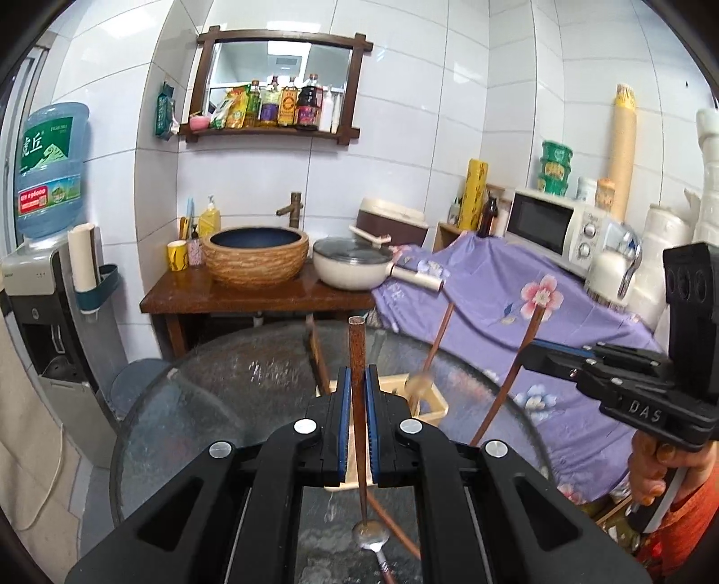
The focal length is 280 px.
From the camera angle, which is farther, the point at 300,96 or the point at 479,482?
the point at 300,96

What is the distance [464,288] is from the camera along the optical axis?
37.74 inches

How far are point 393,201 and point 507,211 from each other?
54.3cm

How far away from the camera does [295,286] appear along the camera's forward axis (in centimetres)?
92.2

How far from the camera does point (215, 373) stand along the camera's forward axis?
498 millimetres

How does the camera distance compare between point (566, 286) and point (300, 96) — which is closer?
point (566, 286)

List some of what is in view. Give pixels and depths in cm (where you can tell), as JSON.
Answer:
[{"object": "upright wooden-handled utensil", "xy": [357, 360], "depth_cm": 12.4}, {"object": "glass table", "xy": [234, 382]}]

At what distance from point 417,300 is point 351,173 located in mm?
662

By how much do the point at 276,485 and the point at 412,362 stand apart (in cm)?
59.5

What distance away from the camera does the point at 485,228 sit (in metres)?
1.09

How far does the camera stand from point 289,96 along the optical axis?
0.84 metres

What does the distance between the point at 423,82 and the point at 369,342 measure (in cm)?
125.0

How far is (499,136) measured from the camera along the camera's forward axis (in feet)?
3.57

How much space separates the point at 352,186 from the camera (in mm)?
1183

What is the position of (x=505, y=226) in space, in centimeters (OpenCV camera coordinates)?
(64.5, -33.1, 106.1)

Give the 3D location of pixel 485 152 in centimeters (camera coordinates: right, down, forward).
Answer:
(67.9, -80.2, 121.3)

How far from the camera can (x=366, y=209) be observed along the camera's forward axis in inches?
42.55

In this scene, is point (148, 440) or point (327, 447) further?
point (148, 440)
